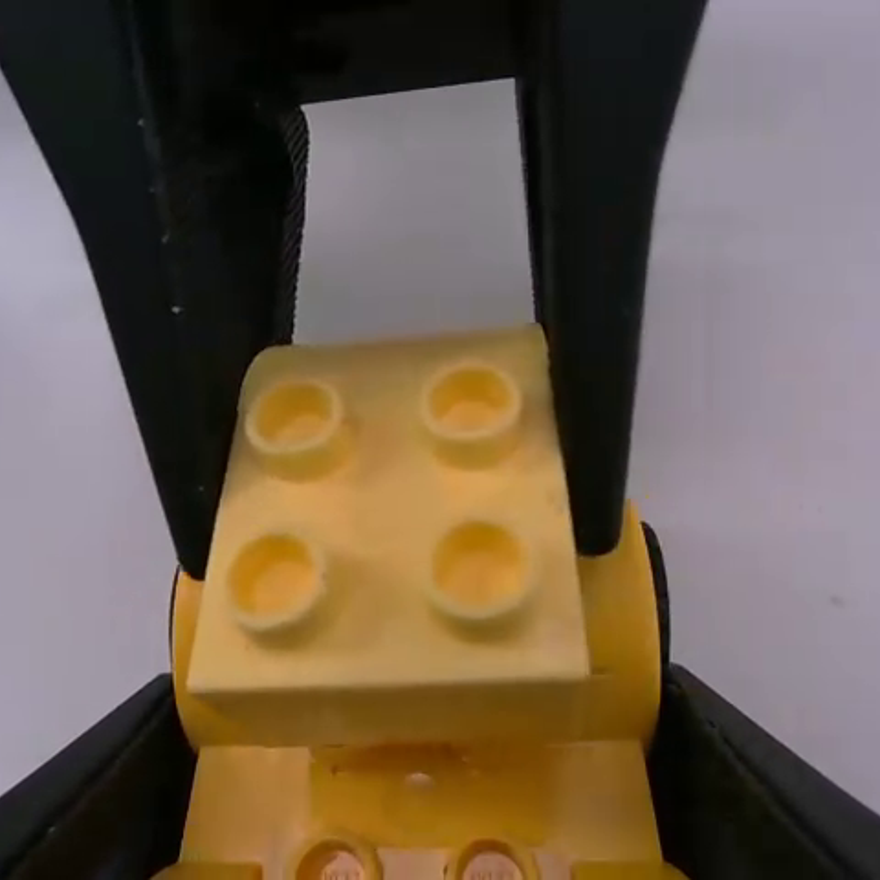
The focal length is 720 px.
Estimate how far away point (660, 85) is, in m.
0.06
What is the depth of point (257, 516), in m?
0.07
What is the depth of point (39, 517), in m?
0.13
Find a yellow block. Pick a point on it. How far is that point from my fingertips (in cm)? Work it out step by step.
Where the fingertips would meet: pixel (418, 712), depth: about 9.5 cm
Yellow block: pixel (393, 596), depth: about 6.3 cm
Ahead = object depth - fingertip depth = 6.3 - 9.5 = -3.2 cm
Right of the fingertips: about -0.2 cm
Down from the fingertips: about -2.2 cm
Straight-line distance = sqrt(ahead^2 + right^2 + down^2) = sqrt((-3.2)^2 + (-0.2)^2 + (-2.2)^2) = 3.9 cm
